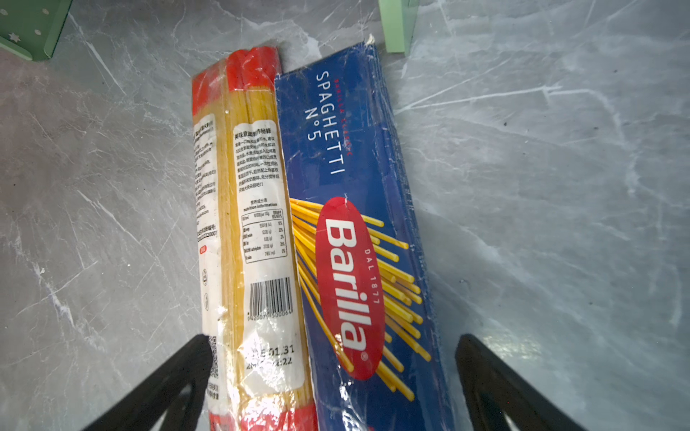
### The gripper should point straight at the dark blue Barilla box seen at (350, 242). How far must it move in each in-plane direction?
9 mm right, then 16 mm up.

### In the approach direction, what's the distance between the fingertips and the dark blue Barilla box?
44 mm.

